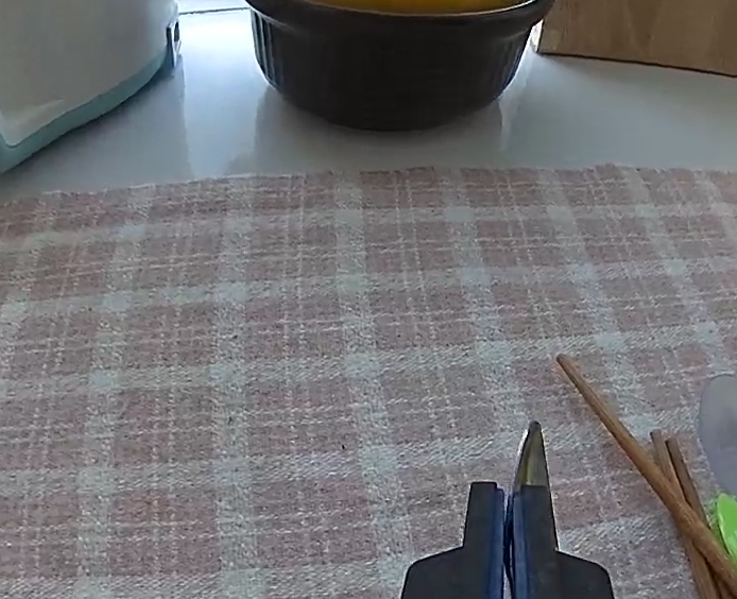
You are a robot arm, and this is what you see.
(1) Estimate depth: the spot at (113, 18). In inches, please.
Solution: about 11.9 in
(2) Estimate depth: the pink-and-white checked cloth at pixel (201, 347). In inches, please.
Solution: about 9.4 in
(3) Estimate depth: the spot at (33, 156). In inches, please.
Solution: about 12.4 in
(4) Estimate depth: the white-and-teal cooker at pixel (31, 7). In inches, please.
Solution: about 10.0 in
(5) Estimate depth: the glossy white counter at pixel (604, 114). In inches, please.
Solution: about 14.4 in
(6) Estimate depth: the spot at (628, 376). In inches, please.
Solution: about 9.3 in
